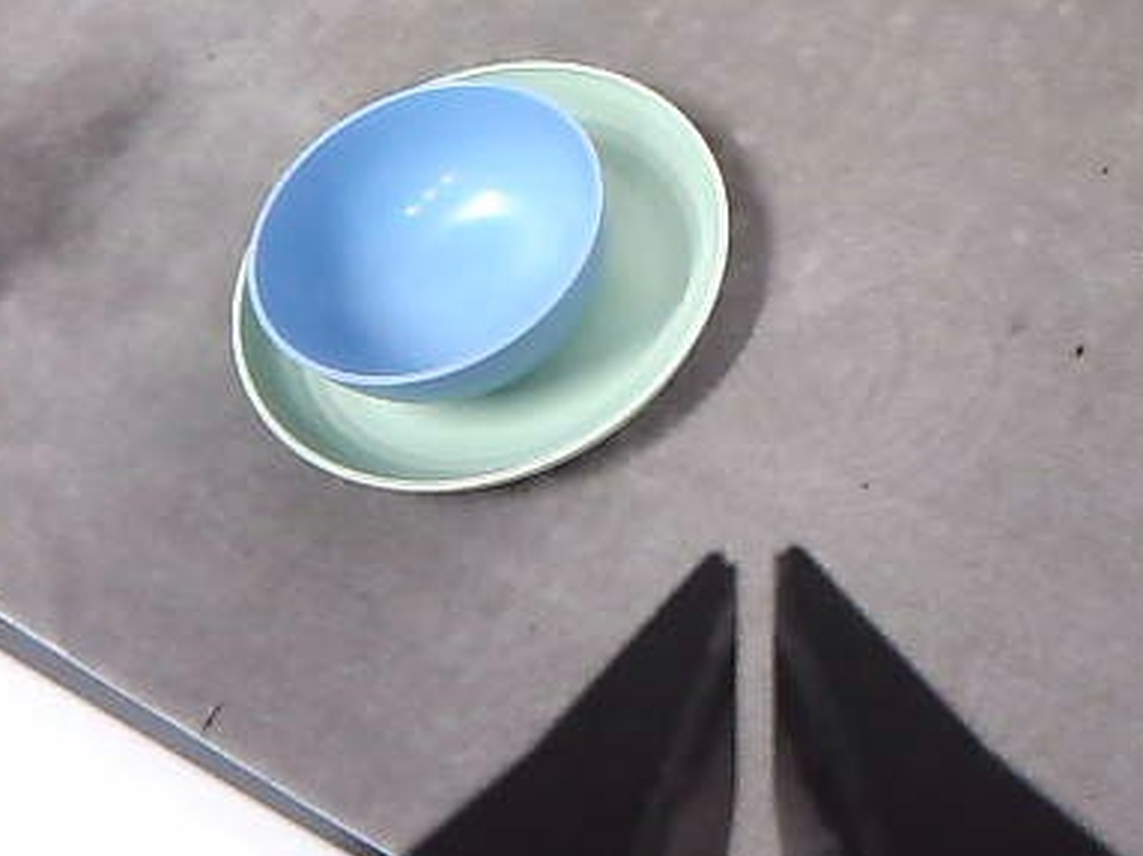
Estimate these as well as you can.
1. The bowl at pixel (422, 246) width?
12.8 cm
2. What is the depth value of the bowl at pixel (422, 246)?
54.4 cm
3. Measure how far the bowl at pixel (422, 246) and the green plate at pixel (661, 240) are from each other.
9.9 cm
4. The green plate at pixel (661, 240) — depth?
52.5 cm
